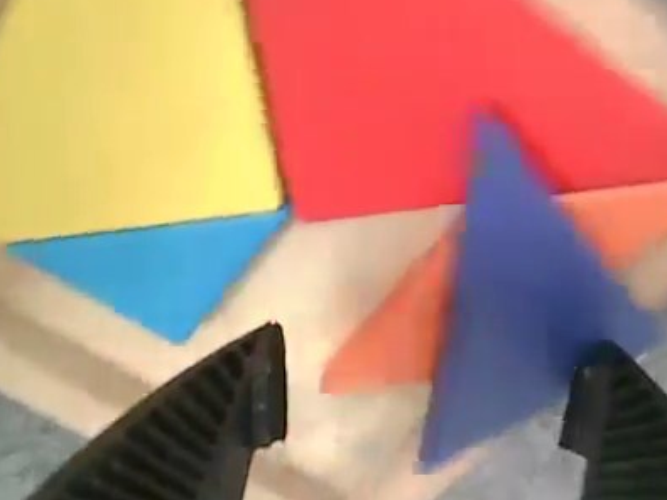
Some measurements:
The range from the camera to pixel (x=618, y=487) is 93 mm.
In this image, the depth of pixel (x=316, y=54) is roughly 118 mm.
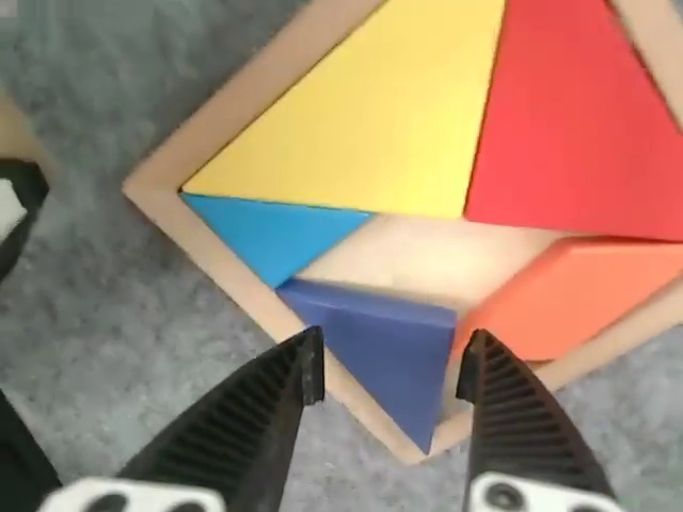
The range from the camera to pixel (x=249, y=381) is 103 mm.
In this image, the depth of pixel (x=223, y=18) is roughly 113 mm.
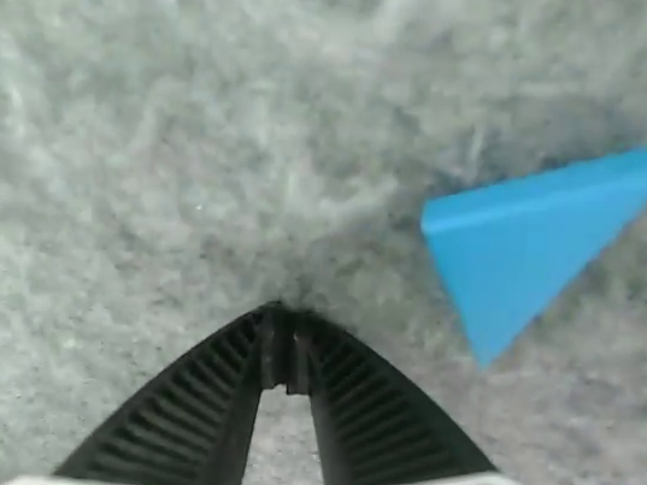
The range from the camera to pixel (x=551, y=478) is 135 mm.
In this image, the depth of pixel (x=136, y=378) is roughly 145 mm.
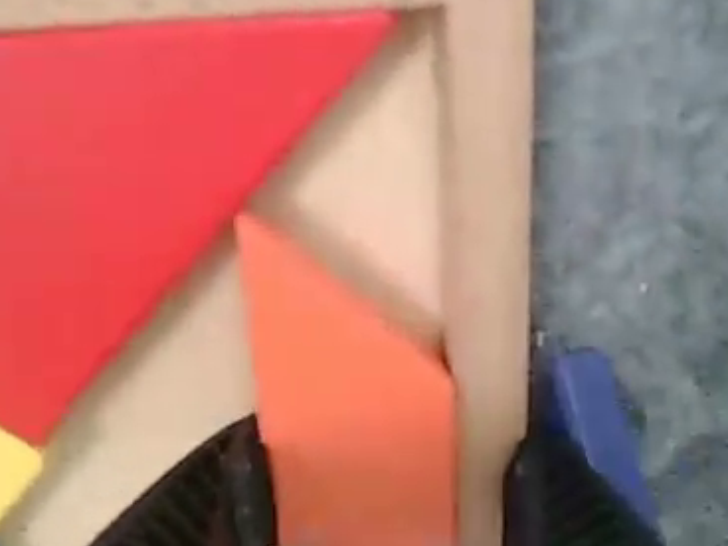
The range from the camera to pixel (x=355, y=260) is 125 mm.
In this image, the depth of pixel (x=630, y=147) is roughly 115 mm.
